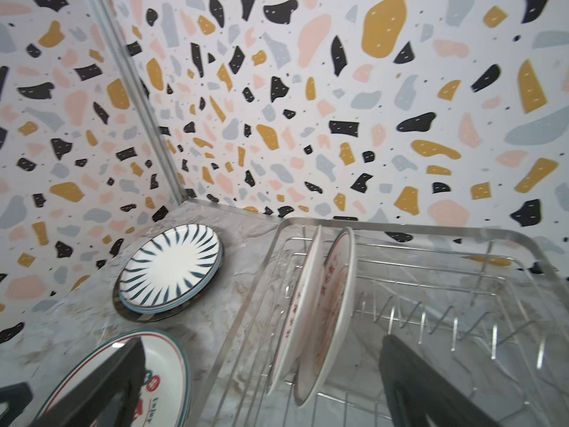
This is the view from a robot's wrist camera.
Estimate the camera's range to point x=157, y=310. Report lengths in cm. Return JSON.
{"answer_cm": 38.3}
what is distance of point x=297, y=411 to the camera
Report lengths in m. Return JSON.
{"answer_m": 0.287}
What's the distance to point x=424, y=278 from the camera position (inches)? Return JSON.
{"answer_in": 16.3}
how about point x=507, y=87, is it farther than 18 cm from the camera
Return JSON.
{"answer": true}
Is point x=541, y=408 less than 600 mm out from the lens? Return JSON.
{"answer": true}
